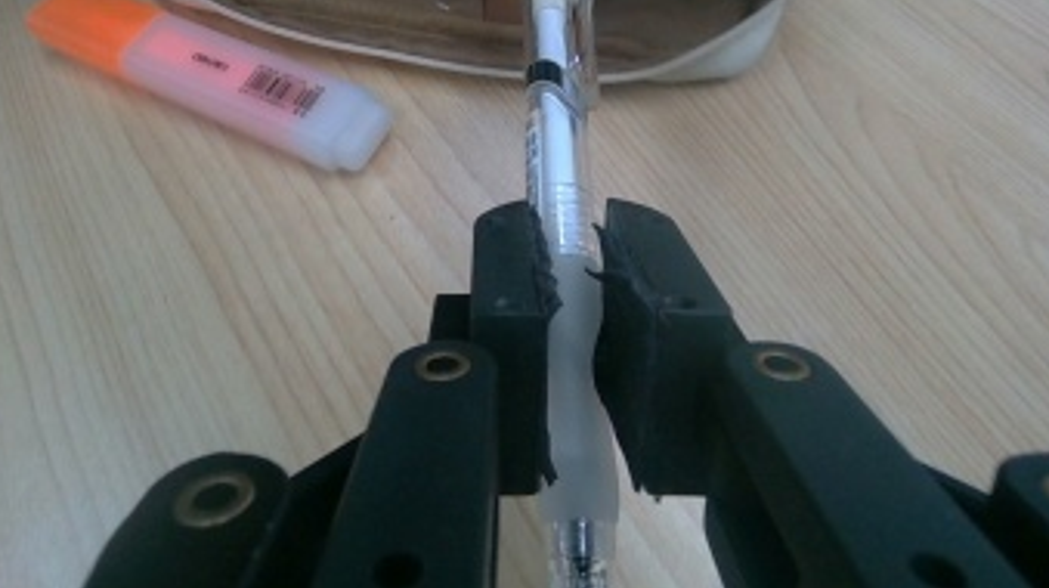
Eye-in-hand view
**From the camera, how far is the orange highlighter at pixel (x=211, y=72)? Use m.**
0.191

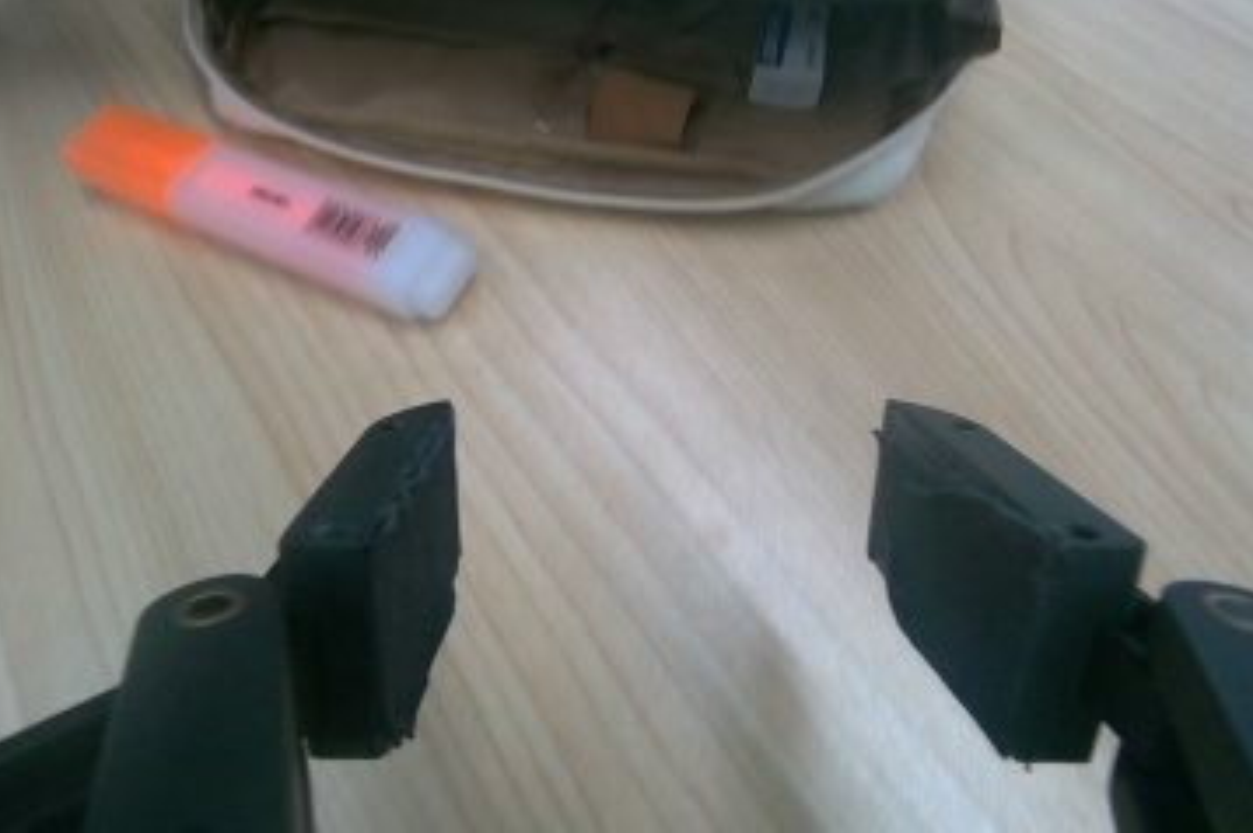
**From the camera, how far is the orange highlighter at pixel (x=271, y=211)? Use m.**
0.190

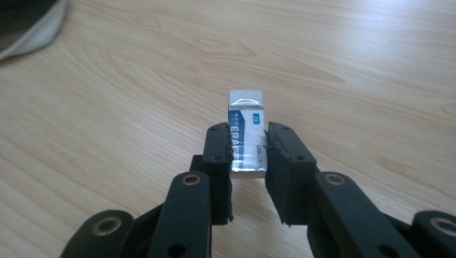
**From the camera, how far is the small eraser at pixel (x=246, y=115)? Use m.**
0.096

